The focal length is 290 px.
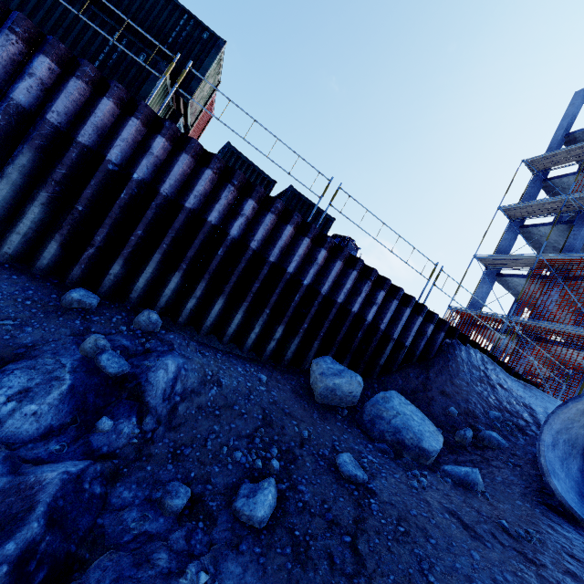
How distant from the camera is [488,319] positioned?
675 inches

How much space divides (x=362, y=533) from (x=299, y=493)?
0.79 meters

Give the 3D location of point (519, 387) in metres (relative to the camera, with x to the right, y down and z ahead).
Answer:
(6.57, 2.75, 8.42)

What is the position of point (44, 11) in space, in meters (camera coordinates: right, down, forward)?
(-6.43, -7.28, 7.58)

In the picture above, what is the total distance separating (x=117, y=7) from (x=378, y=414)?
13914 millimetres

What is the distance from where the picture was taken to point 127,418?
3674mm

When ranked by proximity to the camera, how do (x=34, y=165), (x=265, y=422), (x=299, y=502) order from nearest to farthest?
(x=299, y=502) → (x=265, y=422) → (x=34, y=165)

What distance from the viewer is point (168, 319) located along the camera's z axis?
234 inches

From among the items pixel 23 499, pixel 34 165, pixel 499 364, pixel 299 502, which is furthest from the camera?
pixel 499 364

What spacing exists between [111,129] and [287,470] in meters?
6.42

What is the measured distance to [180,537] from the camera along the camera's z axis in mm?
2723

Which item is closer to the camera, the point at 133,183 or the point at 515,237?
the point at 133,183

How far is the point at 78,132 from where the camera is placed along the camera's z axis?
5102mm

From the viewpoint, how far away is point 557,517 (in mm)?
4105

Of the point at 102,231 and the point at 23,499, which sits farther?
the point at 102,231

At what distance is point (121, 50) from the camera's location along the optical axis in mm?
8195

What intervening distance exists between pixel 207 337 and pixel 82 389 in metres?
2.70

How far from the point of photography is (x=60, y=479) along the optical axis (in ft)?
8.68

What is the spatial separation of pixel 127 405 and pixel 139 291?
8.22ft

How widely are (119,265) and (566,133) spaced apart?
30.9 metres

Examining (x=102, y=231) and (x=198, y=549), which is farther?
(x=102, y=231)

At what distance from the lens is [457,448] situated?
5.89 metres

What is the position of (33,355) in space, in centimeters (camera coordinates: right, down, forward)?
(-333, 82, 376)
